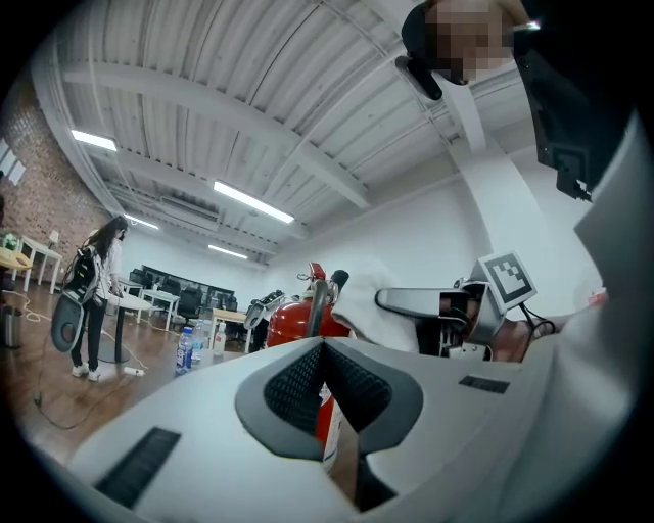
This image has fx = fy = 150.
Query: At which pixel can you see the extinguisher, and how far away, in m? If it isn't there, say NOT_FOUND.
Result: column 290, row 320, 0.2 metres
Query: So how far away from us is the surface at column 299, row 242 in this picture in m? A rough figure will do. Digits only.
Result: 4.0
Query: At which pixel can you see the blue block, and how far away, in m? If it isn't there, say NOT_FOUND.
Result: NOT_FOUND
